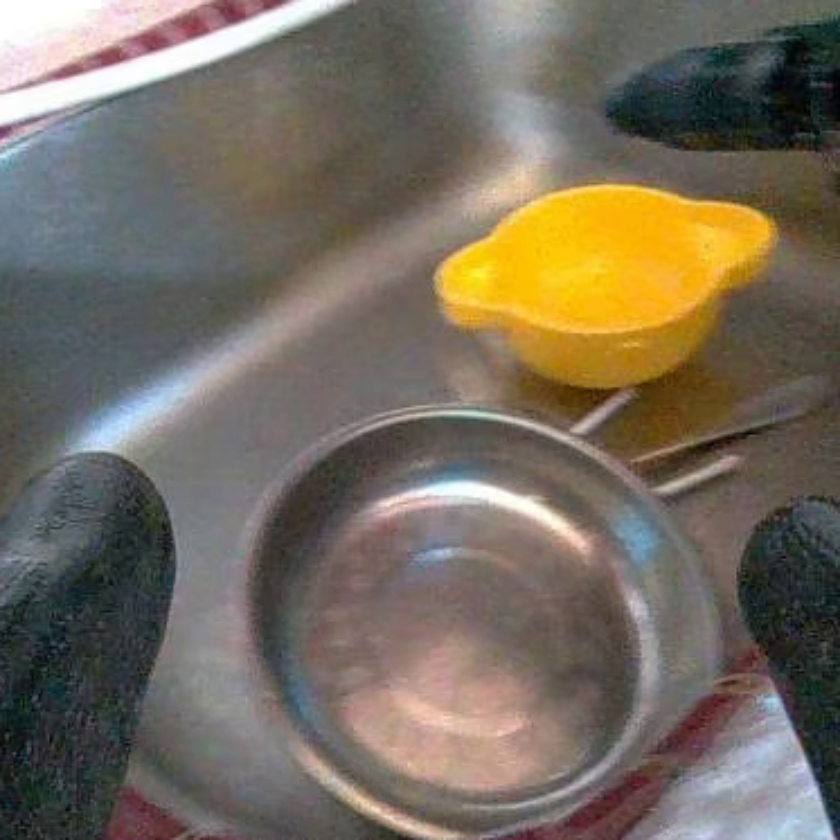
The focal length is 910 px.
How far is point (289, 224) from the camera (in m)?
0.443
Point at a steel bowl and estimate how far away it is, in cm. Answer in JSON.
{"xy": [467, 613], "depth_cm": 35.2}
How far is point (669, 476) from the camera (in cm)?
38.2
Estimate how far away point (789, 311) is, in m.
0.431
